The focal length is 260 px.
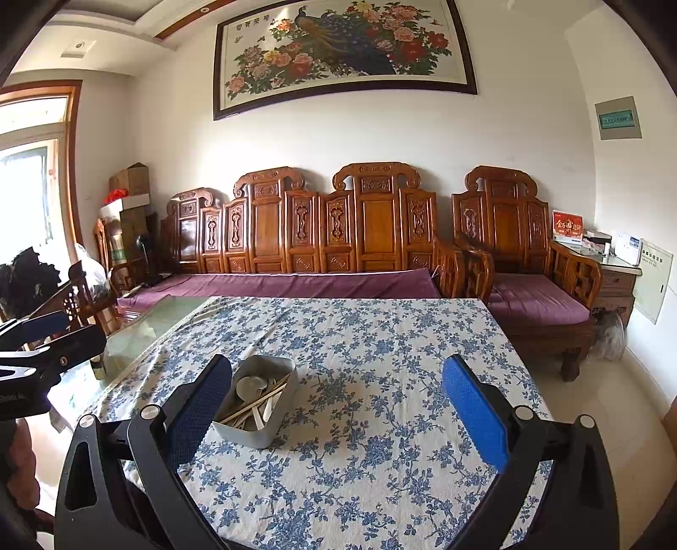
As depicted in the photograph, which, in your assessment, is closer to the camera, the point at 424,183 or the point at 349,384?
the point at 349,384

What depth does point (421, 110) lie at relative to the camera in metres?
1.26

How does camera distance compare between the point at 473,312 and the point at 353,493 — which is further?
the point at 473,312

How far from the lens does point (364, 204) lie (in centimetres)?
148.7

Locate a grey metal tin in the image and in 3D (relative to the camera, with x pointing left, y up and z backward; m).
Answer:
[258,436], at (0.129, -0.248, -0.363)

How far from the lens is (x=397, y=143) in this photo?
4.521ft

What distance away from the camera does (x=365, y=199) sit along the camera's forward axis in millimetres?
1480

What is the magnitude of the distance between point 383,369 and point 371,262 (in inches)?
40.03

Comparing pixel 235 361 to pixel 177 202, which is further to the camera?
pixel 177 202

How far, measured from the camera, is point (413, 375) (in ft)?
1.77

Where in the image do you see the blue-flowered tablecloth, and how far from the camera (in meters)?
(381,339), 0.684 meters

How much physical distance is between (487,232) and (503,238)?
0.11 metres

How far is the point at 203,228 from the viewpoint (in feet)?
5.69

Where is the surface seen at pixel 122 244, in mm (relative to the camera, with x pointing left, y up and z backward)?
(1687, 322, -1515)

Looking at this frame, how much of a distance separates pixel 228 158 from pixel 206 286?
0.93 m

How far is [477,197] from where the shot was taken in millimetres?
1337

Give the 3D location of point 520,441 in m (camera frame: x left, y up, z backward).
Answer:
(-0.054, -0.045, -0.052)

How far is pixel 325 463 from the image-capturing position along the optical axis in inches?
13.83

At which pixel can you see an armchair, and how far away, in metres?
[529,271], 1.308 metres

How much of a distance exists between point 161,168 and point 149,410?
242.3 cm
